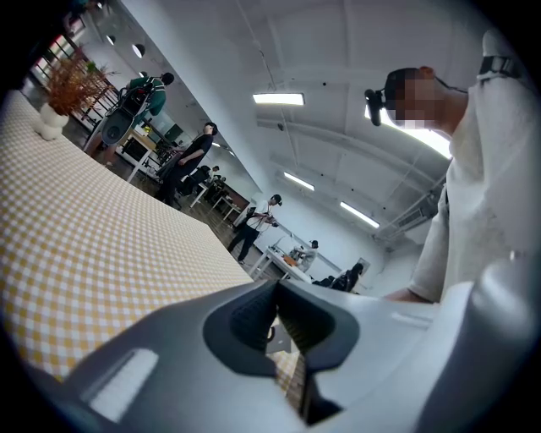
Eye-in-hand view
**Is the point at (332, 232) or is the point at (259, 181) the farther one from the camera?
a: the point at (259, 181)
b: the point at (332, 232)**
a: the point at (259, 181)

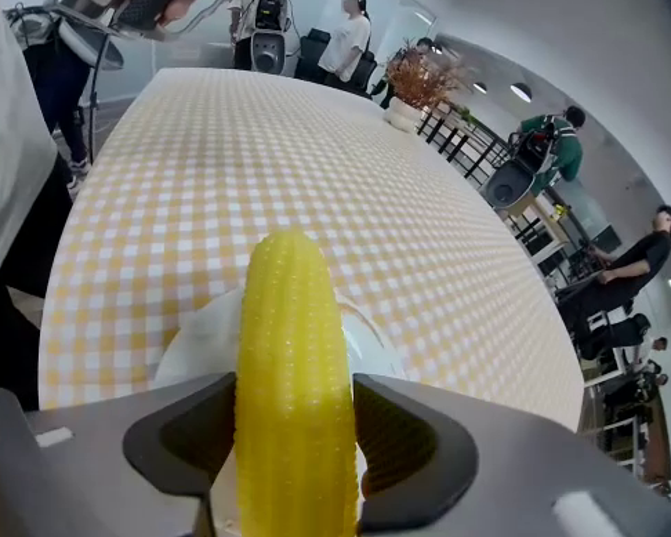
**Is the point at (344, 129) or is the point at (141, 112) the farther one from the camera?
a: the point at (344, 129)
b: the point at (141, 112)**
a: the point at (344, 129)

